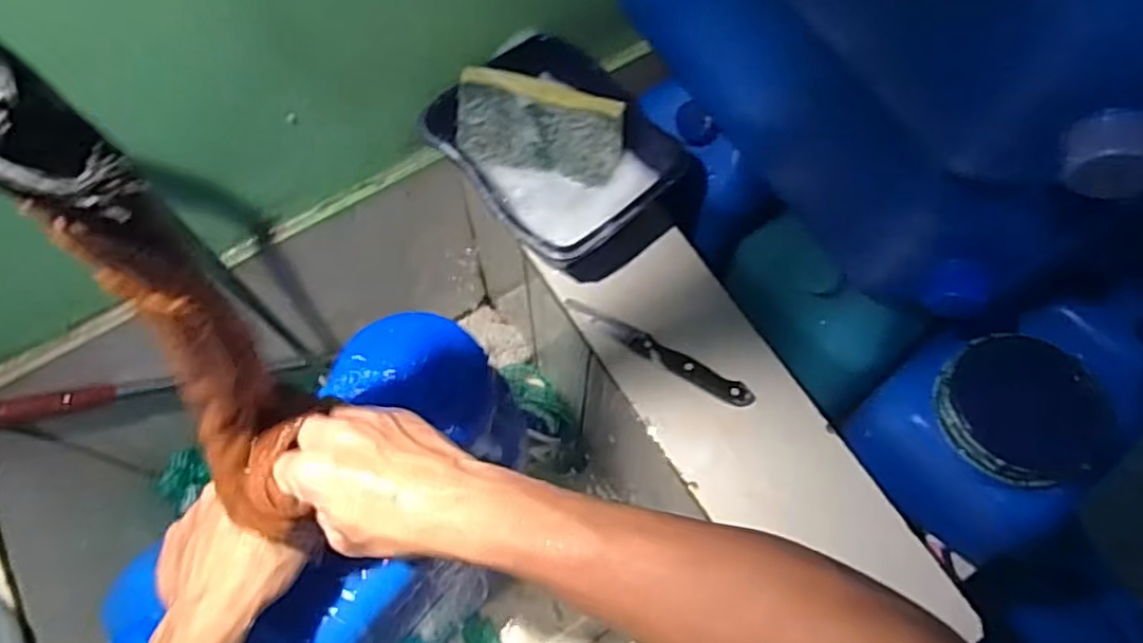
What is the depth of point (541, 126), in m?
0.63
